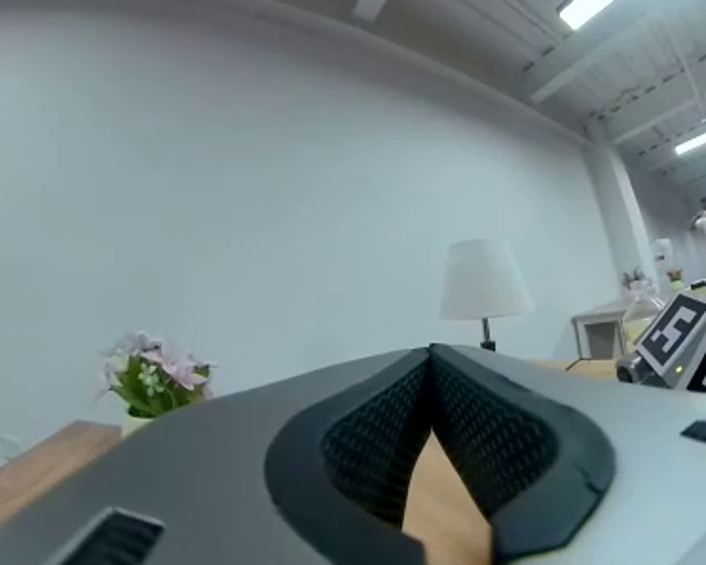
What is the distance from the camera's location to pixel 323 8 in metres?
1.13

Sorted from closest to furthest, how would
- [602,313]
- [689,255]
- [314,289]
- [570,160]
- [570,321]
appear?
[314,289], [602,313], [570,321], [570,160], [689,255]

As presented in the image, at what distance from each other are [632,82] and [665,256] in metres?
1.80

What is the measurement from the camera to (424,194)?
1355mm

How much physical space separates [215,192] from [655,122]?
362.4cm

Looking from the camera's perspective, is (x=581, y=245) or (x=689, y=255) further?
(x=689, y=255)

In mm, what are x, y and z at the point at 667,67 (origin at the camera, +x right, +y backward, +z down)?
(2718, -1016, -1737)

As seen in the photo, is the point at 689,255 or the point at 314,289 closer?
the point at 314,289

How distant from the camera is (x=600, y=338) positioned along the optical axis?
159.4 cm

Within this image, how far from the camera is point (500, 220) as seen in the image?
149.8 cm

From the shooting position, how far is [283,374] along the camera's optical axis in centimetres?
109.9

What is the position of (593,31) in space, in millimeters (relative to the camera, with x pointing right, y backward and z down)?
(1540, -938, -1609)

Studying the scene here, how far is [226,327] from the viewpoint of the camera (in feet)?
3.46

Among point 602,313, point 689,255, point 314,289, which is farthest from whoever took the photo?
point 689,255

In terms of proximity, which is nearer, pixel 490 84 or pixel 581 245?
pixel 490 84

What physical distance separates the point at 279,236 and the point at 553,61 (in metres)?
2.20

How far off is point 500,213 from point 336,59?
131.3cm

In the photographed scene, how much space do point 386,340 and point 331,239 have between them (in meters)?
0.47

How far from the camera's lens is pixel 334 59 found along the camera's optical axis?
1.25 metres

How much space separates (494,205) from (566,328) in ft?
3.22

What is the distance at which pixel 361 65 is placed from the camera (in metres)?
1.30

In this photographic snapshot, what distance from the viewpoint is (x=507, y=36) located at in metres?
1.26

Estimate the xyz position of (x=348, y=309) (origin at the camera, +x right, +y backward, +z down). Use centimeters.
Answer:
(-2.0, -119.6, 11.0)
